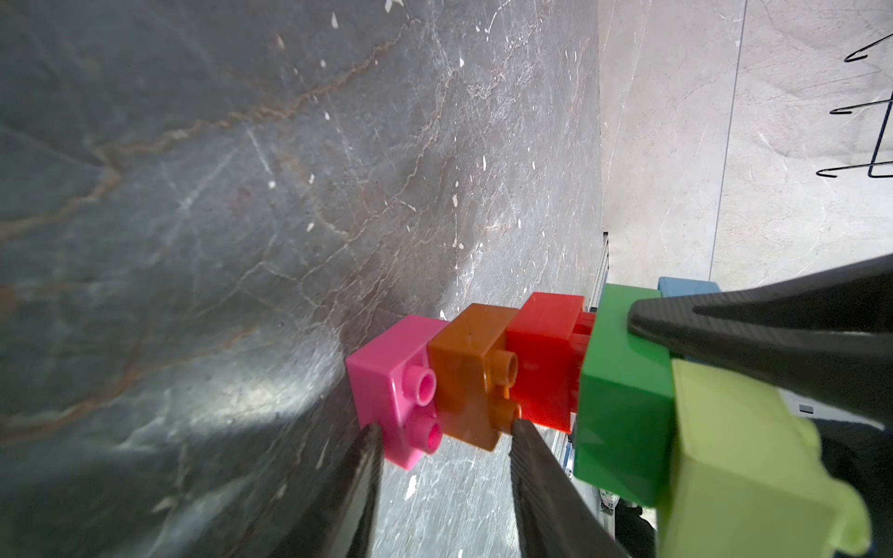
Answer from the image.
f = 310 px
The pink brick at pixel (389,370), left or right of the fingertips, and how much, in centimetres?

1.4 centimetres to the left

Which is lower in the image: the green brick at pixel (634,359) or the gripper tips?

the gripper tips

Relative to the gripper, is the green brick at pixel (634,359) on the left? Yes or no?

no

